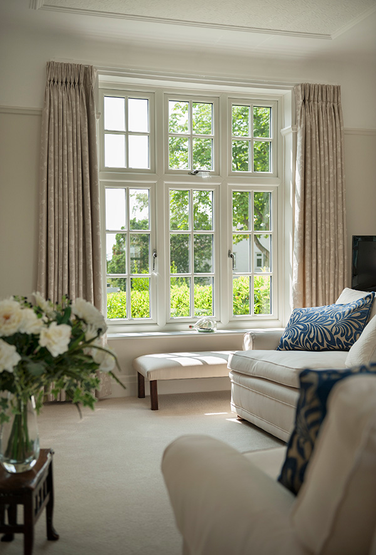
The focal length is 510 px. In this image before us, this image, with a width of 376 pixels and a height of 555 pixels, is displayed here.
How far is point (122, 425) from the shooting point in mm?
3711

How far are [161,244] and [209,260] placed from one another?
525 millimetres

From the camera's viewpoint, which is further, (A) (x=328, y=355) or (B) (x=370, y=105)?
(B) (x=370, y=105)

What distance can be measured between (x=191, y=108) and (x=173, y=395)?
109 inches

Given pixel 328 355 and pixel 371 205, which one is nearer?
pixel 328 355

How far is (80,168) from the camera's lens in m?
4.34

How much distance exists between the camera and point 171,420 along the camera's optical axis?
380 centimetres

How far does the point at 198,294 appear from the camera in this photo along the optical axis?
5.03 metres

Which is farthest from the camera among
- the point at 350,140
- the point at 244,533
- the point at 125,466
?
the point at 350,140

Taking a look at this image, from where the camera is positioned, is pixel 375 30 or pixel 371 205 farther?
pixel 371 205

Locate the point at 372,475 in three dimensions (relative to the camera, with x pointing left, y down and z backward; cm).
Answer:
(-35, 38, -97)

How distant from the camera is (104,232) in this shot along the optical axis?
4.73 m

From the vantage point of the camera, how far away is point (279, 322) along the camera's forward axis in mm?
5172

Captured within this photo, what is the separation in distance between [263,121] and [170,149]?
1034mm

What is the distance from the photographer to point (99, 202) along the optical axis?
14.6ft

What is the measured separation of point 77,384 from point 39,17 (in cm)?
348

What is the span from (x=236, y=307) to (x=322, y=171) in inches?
61.7

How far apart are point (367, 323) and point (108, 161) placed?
8.94 feet

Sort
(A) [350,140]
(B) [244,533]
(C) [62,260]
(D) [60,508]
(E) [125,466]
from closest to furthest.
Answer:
(B) [244,533] < (D) [60,508] < (E) [125,466] < (C) [62,260] < (A) [350,140]

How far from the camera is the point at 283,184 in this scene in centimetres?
518

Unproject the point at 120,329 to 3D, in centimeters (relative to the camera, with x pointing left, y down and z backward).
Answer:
(63, 49, -478)

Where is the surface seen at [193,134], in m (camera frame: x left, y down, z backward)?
(-0.05, -1.39, -4.96)

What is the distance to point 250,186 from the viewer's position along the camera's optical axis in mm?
5102
